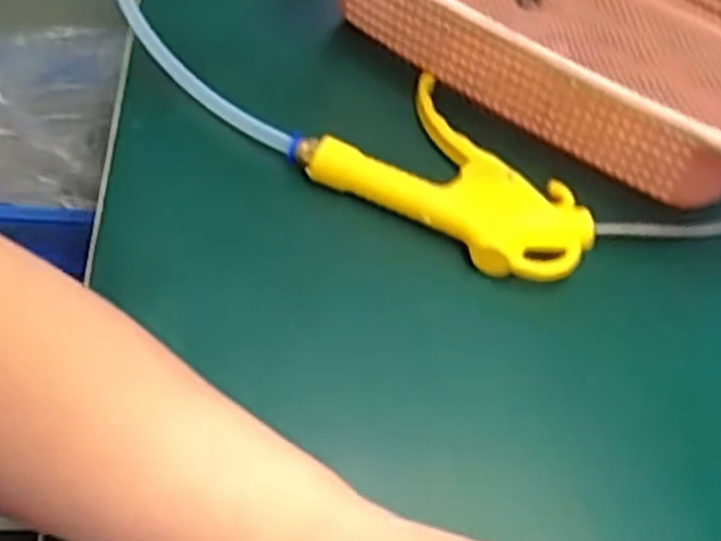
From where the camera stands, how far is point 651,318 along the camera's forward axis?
42.5 cm

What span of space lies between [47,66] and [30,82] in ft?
0.109

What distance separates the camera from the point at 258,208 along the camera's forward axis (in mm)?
452

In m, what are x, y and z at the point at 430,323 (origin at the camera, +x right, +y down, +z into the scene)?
(0.033, 0.024, 0.429)

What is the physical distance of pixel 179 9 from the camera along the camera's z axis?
0.753 meters

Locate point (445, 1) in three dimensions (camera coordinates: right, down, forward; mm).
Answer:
(43, -135, 433)

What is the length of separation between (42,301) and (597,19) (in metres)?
0.408

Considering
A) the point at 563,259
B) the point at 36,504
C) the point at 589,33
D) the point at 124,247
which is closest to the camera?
the point at 36,504

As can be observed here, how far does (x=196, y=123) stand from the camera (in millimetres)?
465

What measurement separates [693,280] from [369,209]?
160 millimetres

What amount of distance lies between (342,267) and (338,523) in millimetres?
180

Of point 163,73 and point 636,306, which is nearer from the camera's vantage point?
point 636,306

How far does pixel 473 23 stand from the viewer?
42.8 cm

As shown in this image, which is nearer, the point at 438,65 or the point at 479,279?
the point at 479,279

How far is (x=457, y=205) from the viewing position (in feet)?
1.392

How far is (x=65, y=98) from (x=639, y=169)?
94.4cm

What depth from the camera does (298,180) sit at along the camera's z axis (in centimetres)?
44.5

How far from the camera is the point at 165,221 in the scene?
18.20 inches

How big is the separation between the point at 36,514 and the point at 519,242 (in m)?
0.234

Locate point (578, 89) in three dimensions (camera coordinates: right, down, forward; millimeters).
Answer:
(104, -87, 417)

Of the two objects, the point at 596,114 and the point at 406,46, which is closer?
the point at 596,114

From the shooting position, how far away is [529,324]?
42.2 cm

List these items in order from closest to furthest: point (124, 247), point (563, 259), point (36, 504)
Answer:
point (36, 504) < point (563, 259) < point (124, 247)
